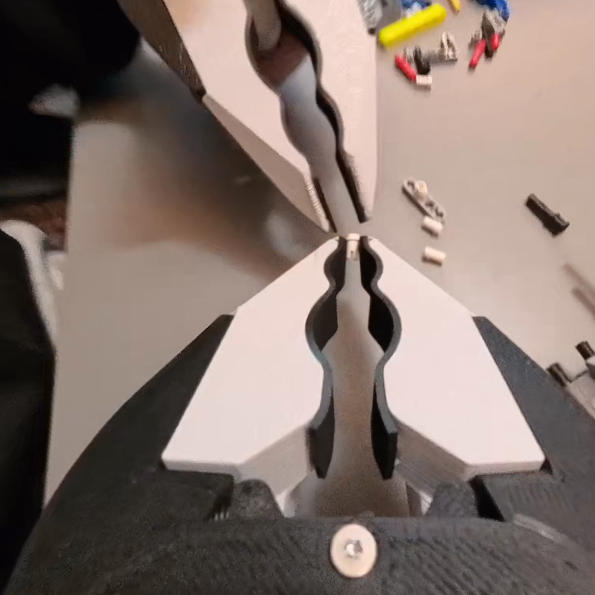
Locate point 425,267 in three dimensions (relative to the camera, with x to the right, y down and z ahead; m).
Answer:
(0.063, -0.015, 0.181)

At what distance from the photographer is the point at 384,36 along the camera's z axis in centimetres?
24.5

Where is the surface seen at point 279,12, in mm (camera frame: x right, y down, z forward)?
(-5, -105, 141)

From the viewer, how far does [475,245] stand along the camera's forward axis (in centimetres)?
18.1

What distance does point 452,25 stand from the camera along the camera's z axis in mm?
253

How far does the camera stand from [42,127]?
29.0cm

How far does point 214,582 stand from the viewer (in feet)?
0.166

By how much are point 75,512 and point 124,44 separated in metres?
0.250

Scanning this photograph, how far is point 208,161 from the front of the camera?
9.00 inches

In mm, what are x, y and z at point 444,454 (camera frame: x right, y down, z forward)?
(25, 26, 64)

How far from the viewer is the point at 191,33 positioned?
0.446 feet

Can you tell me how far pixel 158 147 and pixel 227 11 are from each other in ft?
0.387

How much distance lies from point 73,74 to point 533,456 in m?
0.285

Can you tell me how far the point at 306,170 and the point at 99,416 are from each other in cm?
13.0

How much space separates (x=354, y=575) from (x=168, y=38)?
15.8cm

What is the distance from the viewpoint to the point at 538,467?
2.37 inches

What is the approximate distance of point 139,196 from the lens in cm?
22.5
